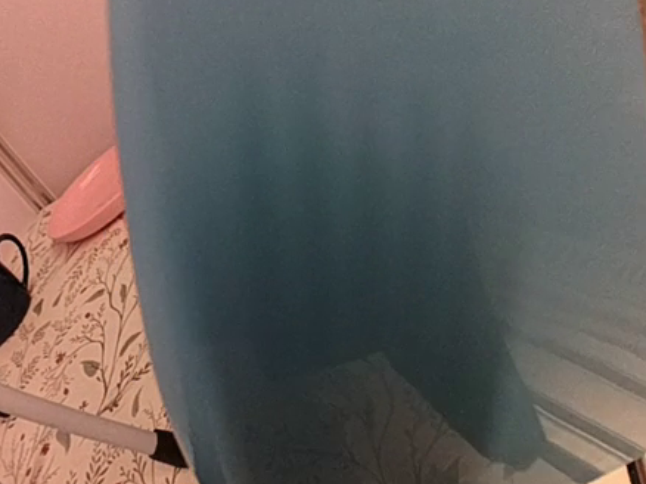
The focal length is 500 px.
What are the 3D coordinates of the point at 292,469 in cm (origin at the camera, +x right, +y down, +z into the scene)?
(-0.5, 3.5, 7.2)

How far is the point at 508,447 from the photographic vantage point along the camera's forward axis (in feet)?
0.258

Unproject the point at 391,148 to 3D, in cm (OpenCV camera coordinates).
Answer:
(0.7, -1.0, 5.1)

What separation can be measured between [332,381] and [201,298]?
0.068 ft

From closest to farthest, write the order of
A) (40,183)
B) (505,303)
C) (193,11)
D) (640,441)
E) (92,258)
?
(193,11) < (505,303) < (640,441) < (92,258) < (40,183)

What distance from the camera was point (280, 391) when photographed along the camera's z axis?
6.3cm

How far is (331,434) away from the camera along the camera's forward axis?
6.9 cm

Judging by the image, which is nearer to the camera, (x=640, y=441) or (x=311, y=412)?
(x=311, y=412)

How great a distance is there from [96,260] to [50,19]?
0.381 metres

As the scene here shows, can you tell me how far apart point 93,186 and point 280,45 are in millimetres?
685

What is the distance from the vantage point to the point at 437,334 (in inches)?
2.48

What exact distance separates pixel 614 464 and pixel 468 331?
6.7 centimetres

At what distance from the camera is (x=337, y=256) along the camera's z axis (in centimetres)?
5.5

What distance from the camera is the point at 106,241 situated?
52.5cm

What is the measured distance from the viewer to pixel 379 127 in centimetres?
5.0

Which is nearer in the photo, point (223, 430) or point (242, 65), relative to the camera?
point (242, 65)

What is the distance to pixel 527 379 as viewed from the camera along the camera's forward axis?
71mm

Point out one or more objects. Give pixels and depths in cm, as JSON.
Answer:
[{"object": "pink plate", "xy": [90, 198], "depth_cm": 62.9}]
